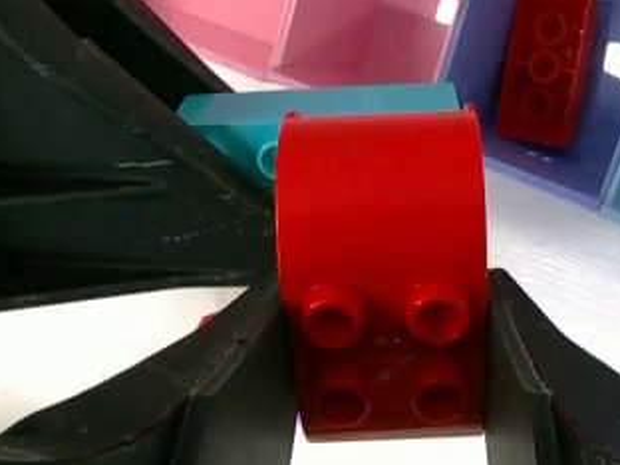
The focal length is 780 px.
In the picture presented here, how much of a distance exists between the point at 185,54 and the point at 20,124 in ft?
0.147

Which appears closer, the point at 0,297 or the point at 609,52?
the point at 0,297

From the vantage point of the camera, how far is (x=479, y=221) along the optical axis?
0.375ft

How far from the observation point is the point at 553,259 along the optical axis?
34.4 centimetres

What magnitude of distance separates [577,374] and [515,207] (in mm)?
270

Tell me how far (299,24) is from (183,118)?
0.542ft

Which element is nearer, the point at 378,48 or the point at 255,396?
the point at 255,396

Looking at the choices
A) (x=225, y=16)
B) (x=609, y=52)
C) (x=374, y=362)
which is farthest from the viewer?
(x=225, y=16)

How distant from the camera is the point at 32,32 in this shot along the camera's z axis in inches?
5.89

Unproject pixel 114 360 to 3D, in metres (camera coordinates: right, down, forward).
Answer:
(-0.119, 0.078, 0.510)

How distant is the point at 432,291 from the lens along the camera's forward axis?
0.381ft

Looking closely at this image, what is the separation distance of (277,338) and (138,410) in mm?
37

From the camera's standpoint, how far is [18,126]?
0.528ft

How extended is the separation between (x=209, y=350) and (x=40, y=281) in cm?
8.3

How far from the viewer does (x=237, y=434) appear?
0.097m

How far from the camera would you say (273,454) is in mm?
117

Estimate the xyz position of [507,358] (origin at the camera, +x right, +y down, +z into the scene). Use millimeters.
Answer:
(25, 16, 98)

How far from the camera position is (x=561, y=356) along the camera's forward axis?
0.313 ft

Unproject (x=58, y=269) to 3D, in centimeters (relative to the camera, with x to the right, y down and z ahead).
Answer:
(-5.3, 0.8, 17.6)

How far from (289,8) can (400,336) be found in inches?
8.96

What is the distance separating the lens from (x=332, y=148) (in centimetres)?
11.9

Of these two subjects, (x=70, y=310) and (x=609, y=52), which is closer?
(x=609, y=52)

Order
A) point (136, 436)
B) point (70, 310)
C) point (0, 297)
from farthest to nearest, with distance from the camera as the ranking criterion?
point (70, 310) > point (0, 297) > point (136, 436)
